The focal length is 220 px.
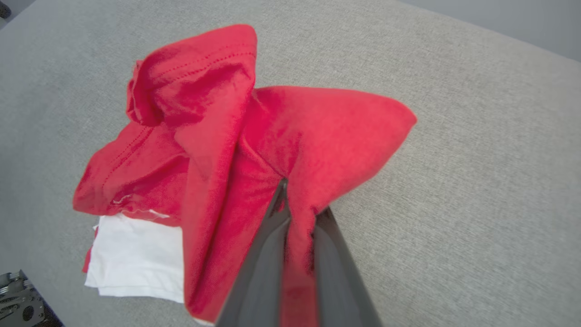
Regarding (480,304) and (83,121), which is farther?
(83,121)

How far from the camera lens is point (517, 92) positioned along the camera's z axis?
7.93 inches

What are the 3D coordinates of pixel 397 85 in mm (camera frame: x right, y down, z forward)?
(103, -73, 210)

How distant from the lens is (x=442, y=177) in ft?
0.571

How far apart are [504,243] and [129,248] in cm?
28.9

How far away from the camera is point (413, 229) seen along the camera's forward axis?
163mm

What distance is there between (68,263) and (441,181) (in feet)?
1.094

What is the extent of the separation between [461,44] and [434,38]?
1.16 inches

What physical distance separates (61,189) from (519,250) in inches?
15.84

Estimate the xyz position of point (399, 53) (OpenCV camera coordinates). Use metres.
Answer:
(0.114, -0.112, 0.226)

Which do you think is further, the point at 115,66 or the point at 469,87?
the point at 115,66

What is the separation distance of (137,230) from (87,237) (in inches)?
2.50

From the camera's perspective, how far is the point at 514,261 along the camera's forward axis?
5.87 inches

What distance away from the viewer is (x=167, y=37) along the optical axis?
26.4cm

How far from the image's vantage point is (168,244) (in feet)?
0.585

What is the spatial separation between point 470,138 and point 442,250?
9.9 cm

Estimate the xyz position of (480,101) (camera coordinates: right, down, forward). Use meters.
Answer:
(0.176, -0.056, 0.198)

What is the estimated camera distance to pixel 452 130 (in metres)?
0.188

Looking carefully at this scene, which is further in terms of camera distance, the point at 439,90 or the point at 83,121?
the point at 83,121

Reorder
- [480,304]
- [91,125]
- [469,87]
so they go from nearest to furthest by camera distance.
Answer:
[480,304]
[469,87]
[91,125]

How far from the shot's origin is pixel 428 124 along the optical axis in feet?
0.629

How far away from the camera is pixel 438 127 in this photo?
0.190 metres

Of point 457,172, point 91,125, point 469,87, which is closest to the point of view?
point 457,172
